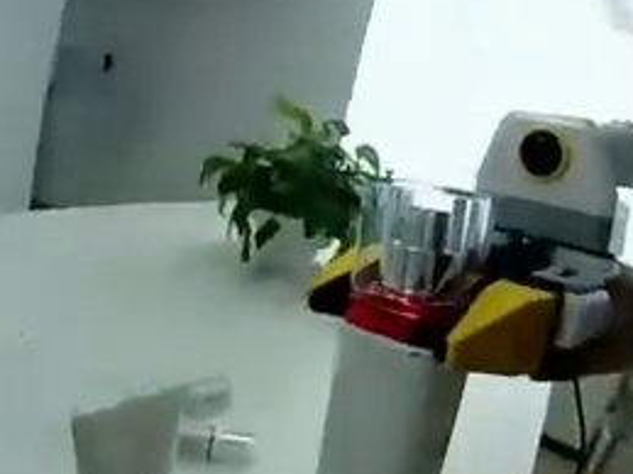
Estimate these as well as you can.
Is the potted plant located at 294,184 nearer to the camera than the tall white bottle located at 377,458, or the other way round?

the tall white bottle

Is pixel 402,289 nearer to the camera than pixel 578,233, or the other way round?

pixel 402,289

Is pixel 565,289 nearer to the camera than pixel 416,74, or the other way round?

pixel 565,289

Is pixel 282,108 nearer to the camera than pixel 619,91, or the other way round?

pixel 282,108

Tell me the distance from the viewpoint to pixel 98,414.

roughly 182 mm

How far is it from the tall white bottle located at 377,458 over to pixel 282,108?

roughly 1020 mm

Kindly provide the distance between pixel 619,91 and the potted plant located at 294,184.

roughly 1869 mm

Compute the norm of the vector from pixel 578,233 to pixel 565,289.

roughly 58 mm

